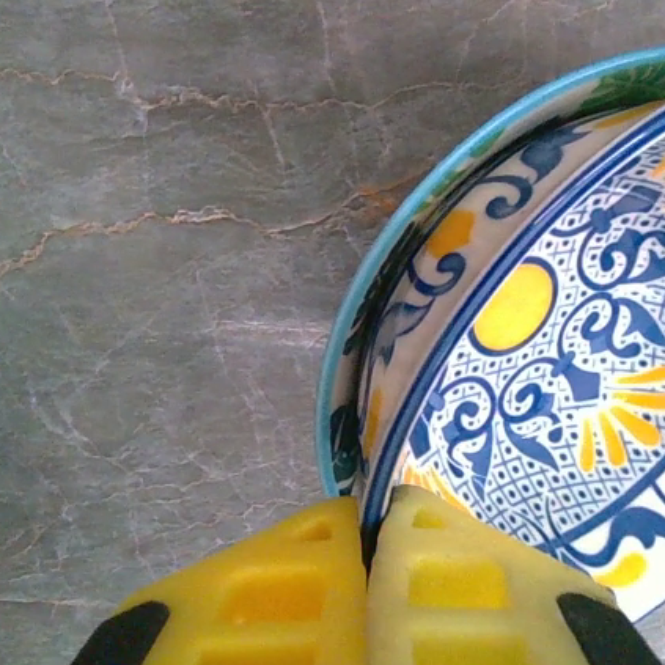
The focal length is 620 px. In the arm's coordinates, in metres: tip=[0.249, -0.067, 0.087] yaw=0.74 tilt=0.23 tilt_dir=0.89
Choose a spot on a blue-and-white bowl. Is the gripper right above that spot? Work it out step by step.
Blue-and-white bowl: pixel (613, 296)
Spot straight below the gripper: (313, 313)
Offset right in the image ≈ 0.065 m
Offset up in the image ≈ 0.011 m
Image right, in the arm's axes = (cos(yaw), sin(yaw)) = (cos(0.74), sin(0.74)) = (0.738, 0.674)
Image up, in the arm's axes = (-sin(yaw), cos(yaw)) = (-0.674, 0.738)
Move = offset right × image right + offset up × image up = 0.065 × (0.738, 0.674) + 0.011 × (-0.674, 0.738) = (0.041, 0.052) m
Target = tip + move = (0.249, -0.067) + (0.041, 0.052) = (0.290, -0.015) m
Length of the move = √(0.041² + 0.052²) = 0.066 m
Lined up (within 0.02 m)? 0.066 ≥ 0.02, so no
